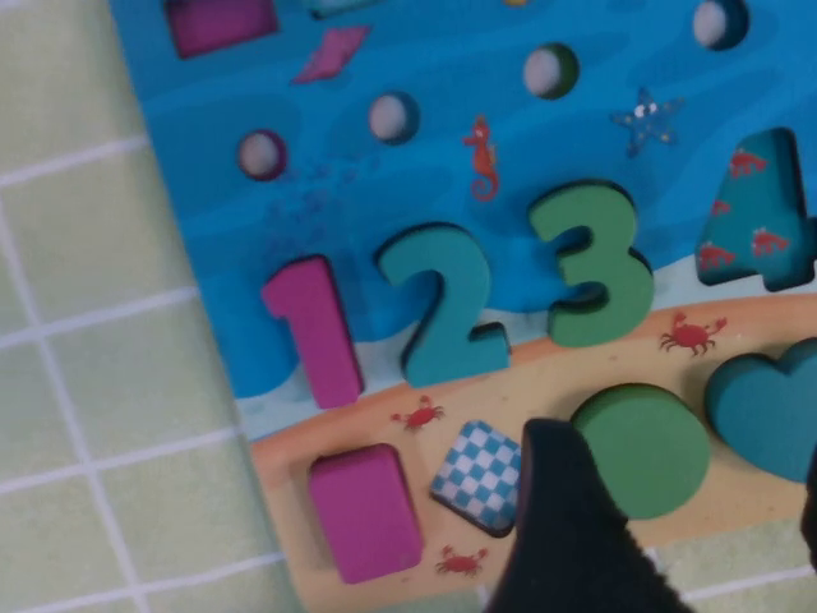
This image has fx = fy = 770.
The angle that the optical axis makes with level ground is 78°.
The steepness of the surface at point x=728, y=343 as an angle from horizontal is 0°.
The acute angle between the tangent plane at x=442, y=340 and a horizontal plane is 4°.
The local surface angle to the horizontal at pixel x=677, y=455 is 3°.
